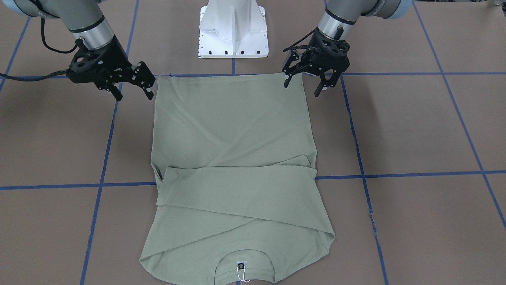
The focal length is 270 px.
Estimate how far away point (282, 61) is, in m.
1.029
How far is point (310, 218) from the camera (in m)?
0.781
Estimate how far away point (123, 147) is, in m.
0.864
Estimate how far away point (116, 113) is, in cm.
91.4
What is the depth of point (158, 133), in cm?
87.9
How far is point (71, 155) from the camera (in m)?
0.844
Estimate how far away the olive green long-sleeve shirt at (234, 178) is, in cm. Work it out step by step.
Edge pixels: (153, 178), (315, 178)
Actual size ~ 48.3 cm
Size in the image = 315 - 153 = 162 px
Distance from the camera = focal length * actual size / size in the image = 270 * 48.3 / 162 = 80.5 cm
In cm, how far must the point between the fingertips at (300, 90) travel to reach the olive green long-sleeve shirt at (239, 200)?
36.0
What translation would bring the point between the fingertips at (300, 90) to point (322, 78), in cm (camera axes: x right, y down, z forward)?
4.9, -2.1, -5.2
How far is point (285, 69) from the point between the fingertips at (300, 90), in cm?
8.8
